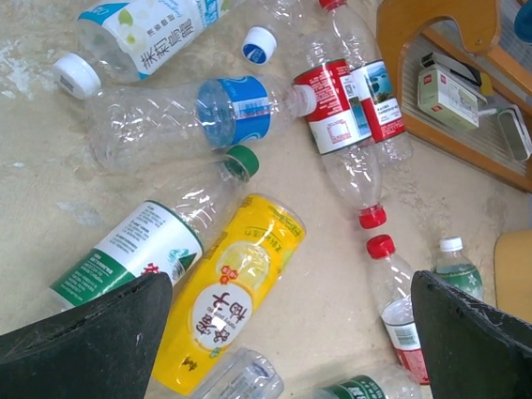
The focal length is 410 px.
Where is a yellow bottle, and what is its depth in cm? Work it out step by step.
Position in the image: (241, 265)
Edge pixels: (161, 381), (284, 206)
Span in pixels = √((284 − 161)² + (381 − 206)²) = 214 px
Actual span ≈ 17.0 cm
Distance from the camera = focal length × actual span ÷ span in pixels = 410 × 17.0 ÷ 214 = 32.6 cm
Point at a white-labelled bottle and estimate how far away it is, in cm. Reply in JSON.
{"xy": [390, 269], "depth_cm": 48.9}
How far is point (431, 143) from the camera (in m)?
0.64
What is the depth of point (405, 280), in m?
0.51
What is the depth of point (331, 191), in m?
0.49
